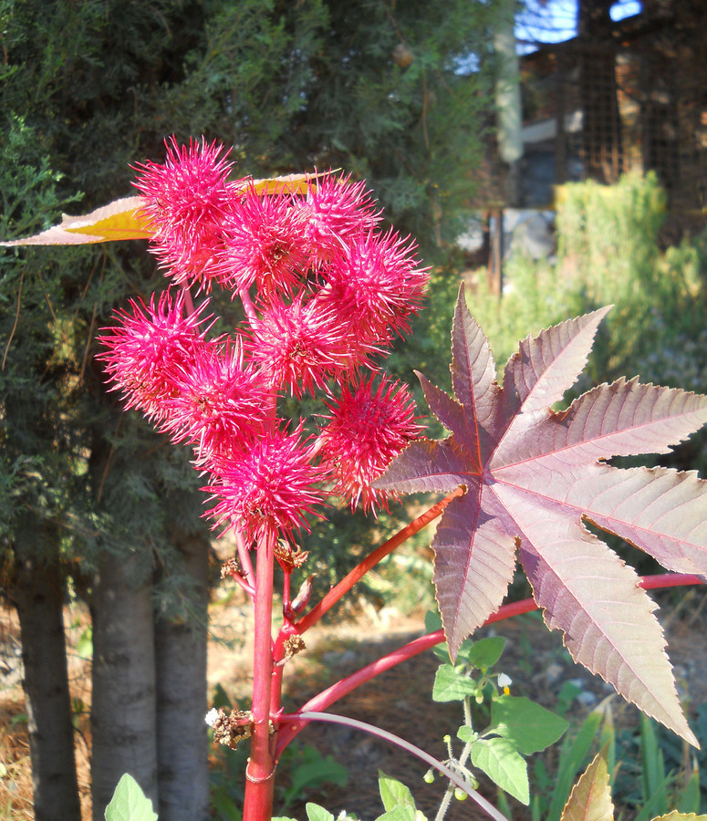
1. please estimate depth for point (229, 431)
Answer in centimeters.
Roughly 28.3 centimeters from the viewpoint.
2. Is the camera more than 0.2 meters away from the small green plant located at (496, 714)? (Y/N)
Y.
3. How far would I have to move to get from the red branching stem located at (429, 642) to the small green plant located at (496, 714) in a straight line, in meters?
approx 0.073 meters
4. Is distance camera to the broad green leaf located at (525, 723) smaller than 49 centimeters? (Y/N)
Y.
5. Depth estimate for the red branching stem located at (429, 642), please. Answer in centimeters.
Looks like 31.1 centimeters.
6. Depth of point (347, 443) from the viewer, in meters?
0.297 meters.
